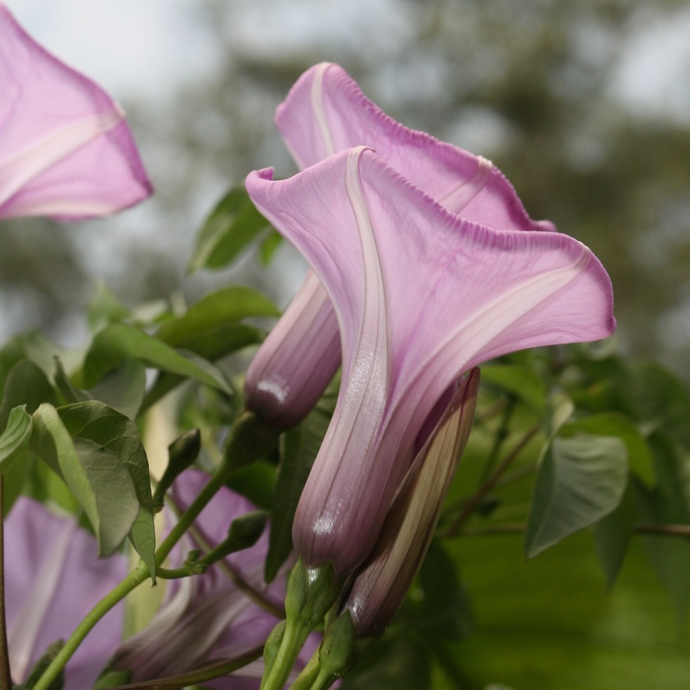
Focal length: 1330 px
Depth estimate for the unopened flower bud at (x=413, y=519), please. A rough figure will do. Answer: 8 in
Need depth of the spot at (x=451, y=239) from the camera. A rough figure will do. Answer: 8 in
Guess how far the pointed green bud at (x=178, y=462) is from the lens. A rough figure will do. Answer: 9 in
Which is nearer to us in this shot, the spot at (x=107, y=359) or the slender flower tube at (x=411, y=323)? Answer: the slender flower tube at (x=411, y=323)
